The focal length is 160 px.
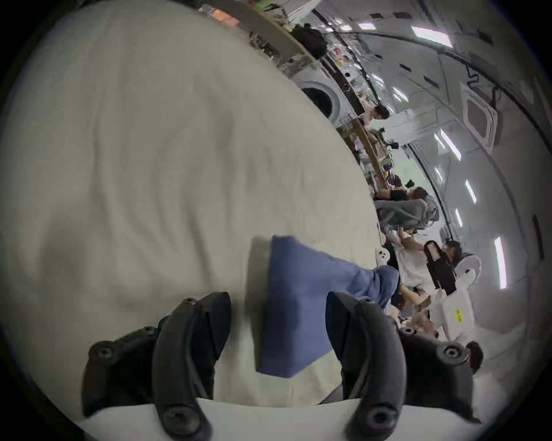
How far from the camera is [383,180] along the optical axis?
63.85 inches

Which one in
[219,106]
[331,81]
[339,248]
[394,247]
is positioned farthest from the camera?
[394,247]

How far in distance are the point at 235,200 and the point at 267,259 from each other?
0.208 feet

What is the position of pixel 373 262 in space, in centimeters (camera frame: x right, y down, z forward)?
(36.8, 15.6, 53.5)

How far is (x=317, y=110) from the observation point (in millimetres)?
708

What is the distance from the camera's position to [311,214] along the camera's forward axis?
24.4 cm

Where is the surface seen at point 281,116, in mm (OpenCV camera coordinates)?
(11, -208, 285)

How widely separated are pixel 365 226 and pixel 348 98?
3.424ft

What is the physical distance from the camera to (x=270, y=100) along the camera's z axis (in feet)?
0.917

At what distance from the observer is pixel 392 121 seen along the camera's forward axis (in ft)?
14.788

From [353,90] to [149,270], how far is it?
142.7 centimetres

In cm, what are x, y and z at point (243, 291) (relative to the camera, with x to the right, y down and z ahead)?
(-2.6, 5.7, 12.3)

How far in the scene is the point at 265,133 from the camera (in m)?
0.217

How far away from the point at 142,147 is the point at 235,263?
11.7cm

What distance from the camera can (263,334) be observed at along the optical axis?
0.404 feet

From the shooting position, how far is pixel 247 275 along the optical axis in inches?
5.14

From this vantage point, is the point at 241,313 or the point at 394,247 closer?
the point at 241,313

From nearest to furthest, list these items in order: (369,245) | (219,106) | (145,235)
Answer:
(145,235)
(219,106)
(369,245)

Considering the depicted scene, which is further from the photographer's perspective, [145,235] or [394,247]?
[394,247]

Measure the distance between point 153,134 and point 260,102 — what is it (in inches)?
8.45

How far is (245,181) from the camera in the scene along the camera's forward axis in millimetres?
160

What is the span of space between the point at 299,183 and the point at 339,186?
0.760ft

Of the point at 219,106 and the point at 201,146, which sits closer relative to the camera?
the point at 201,146
